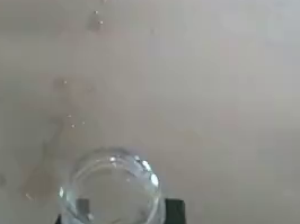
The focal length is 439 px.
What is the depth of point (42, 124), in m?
0.304
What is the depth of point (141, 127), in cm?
30.1
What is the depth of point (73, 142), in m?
0.298
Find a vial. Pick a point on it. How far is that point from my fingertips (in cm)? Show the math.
Where the fingertips would meet: at (126, 222), depth ≈ 15.6 cm
Vial: at (112, 201), depth ≈ 12.8 cm
Ahead = object depth − fingertip depth = 12.8 − 15.6 = -2.8 cm
Right of the fingertips ≈ -0.3 cm
Down from the fingertips ≈ -1.5 cm
Total distance = √(ahead² + right² + down²) = √((-2.8)² + (-0.3)² + (-1.5)²) = 3.2 cm
